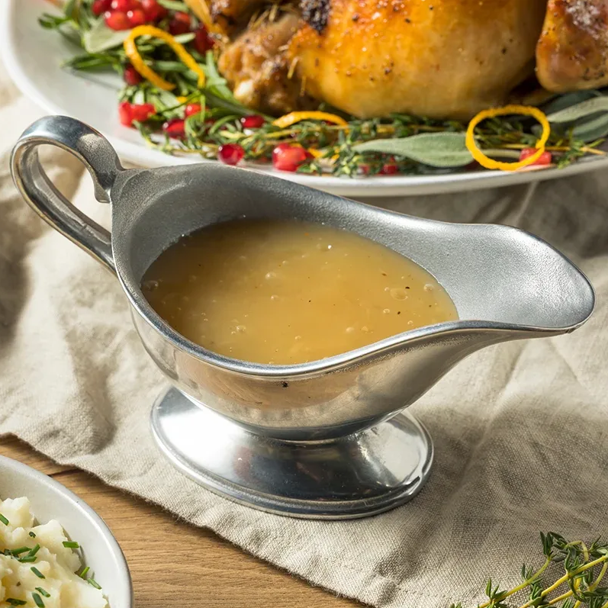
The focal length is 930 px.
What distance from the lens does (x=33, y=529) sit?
1.23 metres

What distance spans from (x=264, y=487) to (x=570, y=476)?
543 mm

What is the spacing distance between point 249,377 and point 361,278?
34cm

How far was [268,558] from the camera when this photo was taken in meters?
1.46

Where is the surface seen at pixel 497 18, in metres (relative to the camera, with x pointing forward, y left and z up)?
(2.17, -0.45, 0.67)

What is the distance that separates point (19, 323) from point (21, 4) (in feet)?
4.44

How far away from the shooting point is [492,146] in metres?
2.34

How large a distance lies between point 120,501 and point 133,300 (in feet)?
1.19

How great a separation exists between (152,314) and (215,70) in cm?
146

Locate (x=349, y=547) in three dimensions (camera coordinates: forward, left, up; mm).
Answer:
(1491, -74, -391)

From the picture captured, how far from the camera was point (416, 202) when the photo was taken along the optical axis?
8.11 ft

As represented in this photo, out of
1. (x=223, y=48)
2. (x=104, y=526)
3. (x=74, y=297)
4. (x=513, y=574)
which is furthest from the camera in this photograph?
(x=223, y=48)

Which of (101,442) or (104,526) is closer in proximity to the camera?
(104,526)

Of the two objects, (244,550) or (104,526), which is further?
(244,550)

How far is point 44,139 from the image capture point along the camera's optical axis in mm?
1500

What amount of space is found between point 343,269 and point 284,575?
0.53m

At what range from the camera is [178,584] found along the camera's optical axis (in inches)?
55.8

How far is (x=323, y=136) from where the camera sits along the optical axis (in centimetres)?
241

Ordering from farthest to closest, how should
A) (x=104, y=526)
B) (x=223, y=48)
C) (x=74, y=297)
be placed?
(x=223, y=48), (x=74, y=297), (x=104, y=526)

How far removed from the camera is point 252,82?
2.52m

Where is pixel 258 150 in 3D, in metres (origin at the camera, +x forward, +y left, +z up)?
(2.38, 0.12, 0.39)

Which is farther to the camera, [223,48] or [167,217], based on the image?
[223,48]

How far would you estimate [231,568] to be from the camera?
1.46m
